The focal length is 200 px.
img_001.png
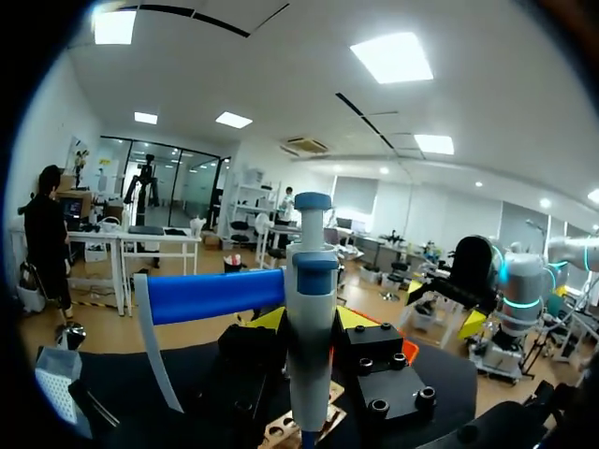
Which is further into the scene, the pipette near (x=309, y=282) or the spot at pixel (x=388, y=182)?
the spot at pixel (x=388, y=182)
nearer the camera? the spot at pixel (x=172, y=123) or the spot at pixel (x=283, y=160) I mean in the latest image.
the spot at pixel (x=172, y=123)
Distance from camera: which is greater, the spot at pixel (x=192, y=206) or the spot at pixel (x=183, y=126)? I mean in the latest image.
the spot at pixel (x=192, y=206)
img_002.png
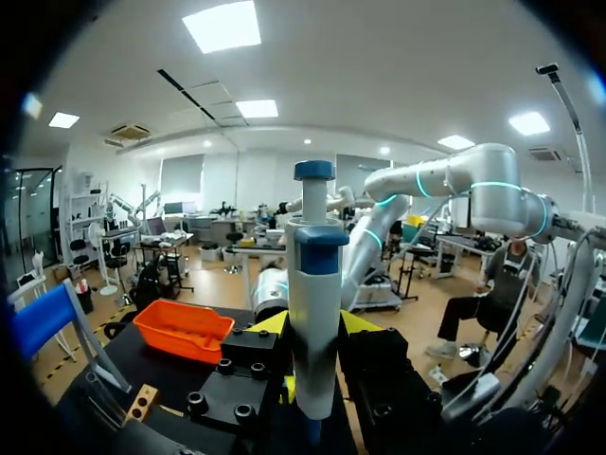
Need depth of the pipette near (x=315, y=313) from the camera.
approximately 0.3 ft
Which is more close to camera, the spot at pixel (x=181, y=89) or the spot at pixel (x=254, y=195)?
the spot at pixel (x=181, y=89)
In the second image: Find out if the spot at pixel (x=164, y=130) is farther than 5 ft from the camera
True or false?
true
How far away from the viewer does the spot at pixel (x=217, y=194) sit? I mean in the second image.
approximately 15.6 ft
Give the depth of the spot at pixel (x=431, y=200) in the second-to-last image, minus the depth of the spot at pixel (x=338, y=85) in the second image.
7.9 ft
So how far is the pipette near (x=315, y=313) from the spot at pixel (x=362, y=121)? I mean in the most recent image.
approximately 11.9 ft
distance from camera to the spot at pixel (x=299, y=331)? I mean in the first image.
approximately 0.3 ft
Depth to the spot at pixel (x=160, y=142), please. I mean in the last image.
approximately 9.9 ft
